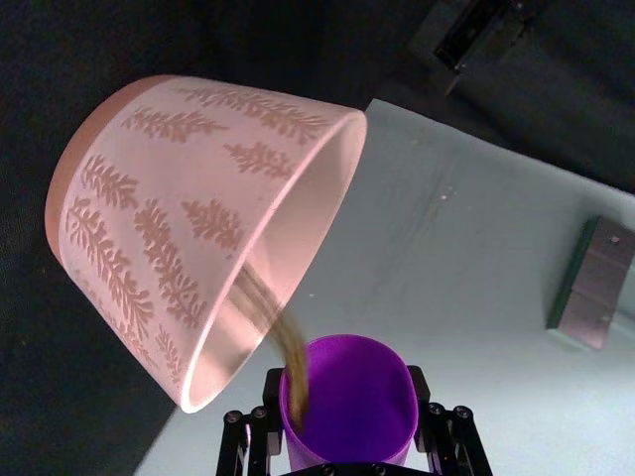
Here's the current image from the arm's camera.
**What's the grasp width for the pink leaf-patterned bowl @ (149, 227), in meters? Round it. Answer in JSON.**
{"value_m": 0.09}

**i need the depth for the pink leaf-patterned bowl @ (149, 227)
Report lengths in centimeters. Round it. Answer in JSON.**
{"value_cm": 11}

